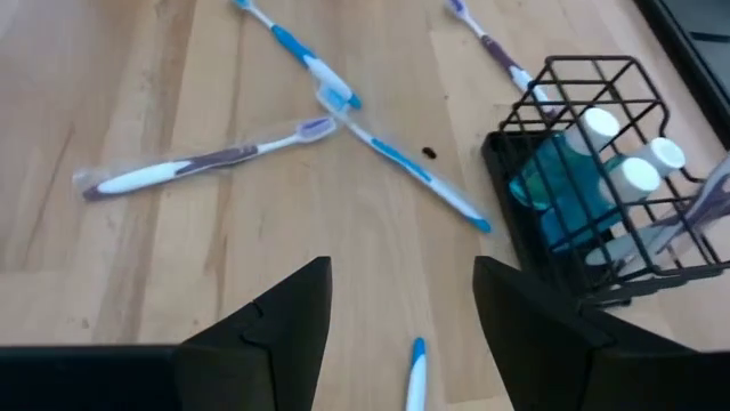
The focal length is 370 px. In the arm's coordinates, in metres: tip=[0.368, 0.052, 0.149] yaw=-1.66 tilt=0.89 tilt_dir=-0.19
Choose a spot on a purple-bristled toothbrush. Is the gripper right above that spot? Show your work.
Purple-bristled toothbrush: pixel (520, 75)
Where the gripper would land: (354, 351)
Offset right in the picture ≈ 0.162 m
Offset up in the picture ≈ 0.262 m
Picture right, in the arm's axes = (cos(yaw), sin(yaw)) = (cos(-1.66), sin(-1.66)) = (-0.089, -0.996)
Picture up, in the arm's axes = (-sin(yaw), cos(yaw)) = (0.996, -0.089)
Move = offset right · picture right + offset up · picture up = 0.162 · (-0.089, -0.996) + 0.262 · (0.996, -0.089) = (0.247, -0.185) m
Target = tip + move = (0.368, 0.052) + (0.247, -0.185) = (0.615, -0.133) m
Length of the move = √(0.247² + (-0.185)²) = 0.309 m
Lined up (within 0.02 m)? 0.309 ≥ 0.02, so no
